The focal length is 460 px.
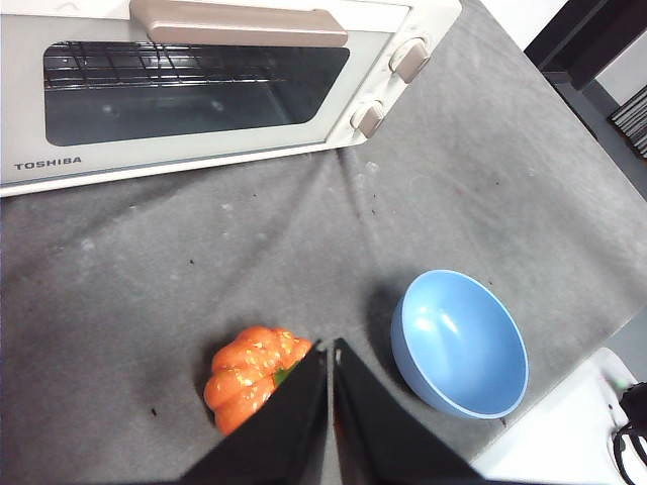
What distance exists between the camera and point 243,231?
42.8 cm

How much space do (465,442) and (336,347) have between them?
1.189ft

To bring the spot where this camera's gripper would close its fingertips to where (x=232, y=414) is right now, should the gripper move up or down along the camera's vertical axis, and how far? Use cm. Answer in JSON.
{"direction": "down", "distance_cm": 8.5}

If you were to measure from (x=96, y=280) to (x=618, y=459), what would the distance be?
54.6 centimetres

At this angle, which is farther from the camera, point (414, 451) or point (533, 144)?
point (533, 144)

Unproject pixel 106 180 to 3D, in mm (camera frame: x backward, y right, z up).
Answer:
(-367, -178, 50)

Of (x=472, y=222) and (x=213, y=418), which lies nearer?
(x=213, y=418)

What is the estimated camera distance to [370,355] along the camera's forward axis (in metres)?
0.42

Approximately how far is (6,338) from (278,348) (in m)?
0.18

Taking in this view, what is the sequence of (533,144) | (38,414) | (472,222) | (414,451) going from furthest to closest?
1. (533,144)
2. (472,222)
3. (38,414)
4. (414,451)

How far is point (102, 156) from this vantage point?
0.35 metres

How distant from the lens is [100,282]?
34.7 cm

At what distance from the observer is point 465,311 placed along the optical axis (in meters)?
0.47

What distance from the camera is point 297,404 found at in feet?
0.28

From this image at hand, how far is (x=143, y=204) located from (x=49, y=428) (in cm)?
18.5

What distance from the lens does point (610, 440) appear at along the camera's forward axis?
0.50 meters

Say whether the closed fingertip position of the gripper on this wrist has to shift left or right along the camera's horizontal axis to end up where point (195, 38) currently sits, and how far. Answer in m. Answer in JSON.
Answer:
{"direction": "left", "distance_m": 0.076}

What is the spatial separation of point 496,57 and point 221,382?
2.769 feet

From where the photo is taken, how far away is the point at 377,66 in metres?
0.41

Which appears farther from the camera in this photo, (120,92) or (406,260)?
(406,260)

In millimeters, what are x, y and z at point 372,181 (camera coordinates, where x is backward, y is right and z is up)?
(-548, 49, 74)

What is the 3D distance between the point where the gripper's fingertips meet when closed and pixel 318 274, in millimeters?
320

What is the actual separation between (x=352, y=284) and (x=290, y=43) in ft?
0.78

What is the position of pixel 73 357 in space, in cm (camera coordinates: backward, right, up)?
(-31.4, -17.5, -7.8)

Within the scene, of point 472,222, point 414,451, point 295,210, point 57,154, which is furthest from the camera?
point 472,222

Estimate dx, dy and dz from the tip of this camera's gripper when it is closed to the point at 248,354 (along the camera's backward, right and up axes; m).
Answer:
(-0.205, -0.060, -0.050)

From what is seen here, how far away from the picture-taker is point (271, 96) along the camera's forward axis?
0.49 meters
